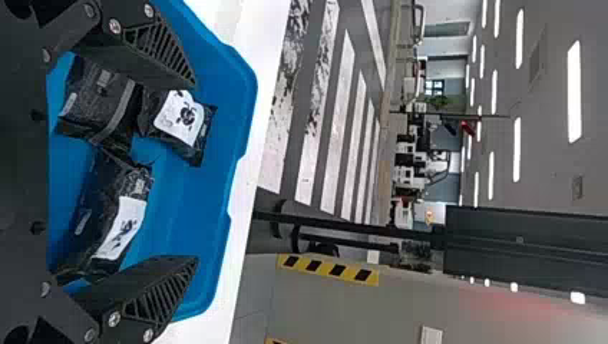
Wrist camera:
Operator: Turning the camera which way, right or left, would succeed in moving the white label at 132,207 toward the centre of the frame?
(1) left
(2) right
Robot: (1) left
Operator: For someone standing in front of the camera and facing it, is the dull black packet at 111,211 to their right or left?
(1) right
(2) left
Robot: (1) right
